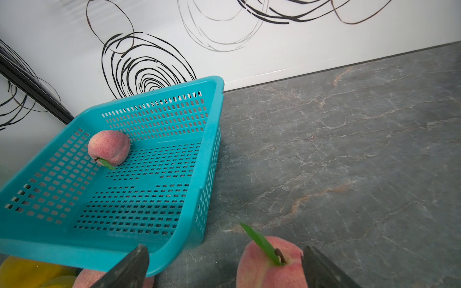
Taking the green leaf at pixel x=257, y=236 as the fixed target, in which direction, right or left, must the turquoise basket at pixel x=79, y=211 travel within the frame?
Right
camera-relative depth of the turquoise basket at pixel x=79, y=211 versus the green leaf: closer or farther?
Farther
